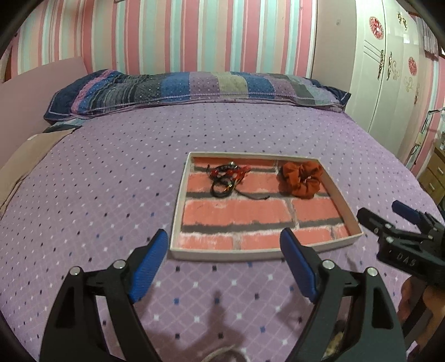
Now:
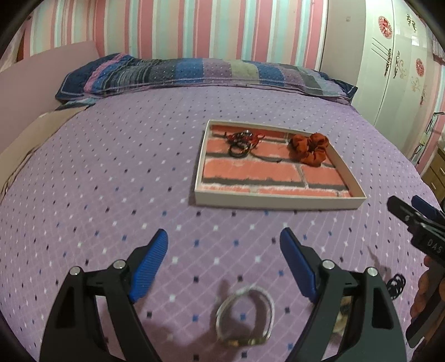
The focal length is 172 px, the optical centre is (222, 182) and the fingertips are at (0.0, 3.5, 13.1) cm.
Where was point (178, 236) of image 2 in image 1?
[158, 293]
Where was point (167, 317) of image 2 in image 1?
out of view
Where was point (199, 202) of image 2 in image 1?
[178, 257]
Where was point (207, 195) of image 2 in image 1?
[185, 253]
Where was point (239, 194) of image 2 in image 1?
[220, 251]
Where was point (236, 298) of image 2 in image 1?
[216, 355]
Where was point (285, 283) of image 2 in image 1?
[266, 339]
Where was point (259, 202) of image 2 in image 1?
[242, 257]
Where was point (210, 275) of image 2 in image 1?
[191, 333]
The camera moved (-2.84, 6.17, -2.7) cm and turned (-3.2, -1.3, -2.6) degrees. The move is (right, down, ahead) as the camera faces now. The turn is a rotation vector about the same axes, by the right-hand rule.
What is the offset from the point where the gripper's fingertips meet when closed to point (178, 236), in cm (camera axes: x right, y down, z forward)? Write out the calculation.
Same point in image 1: (158, 293)
Lens distortion: too large to triangulate
Depth: about 22.1 cm
Right of the camera: about -6.0 cm
Down from the camera: about 7.4 cm
Offset = (right, down, depth) - fingertips = (-6.0, 7.4, 22.1) - (0.0, 3.5, 13.1) = (-6.0, 3.9, 9.0) cm
Between the fingers? no
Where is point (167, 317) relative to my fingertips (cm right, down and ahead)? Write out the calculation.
Same point in image 1: out of view, so can't triangulate
Depth: about 13.9 cm
Right of the camera: about -6.1 cm
Down from the camera: about 14.9 cm
Offset = (right, down, depth) - fingertips = (-6.1, 14.9, 13.9) - (0.0, 3.5, 13.1) = (-6.1, 11.4, 0.8) cm
Between the fingers? no
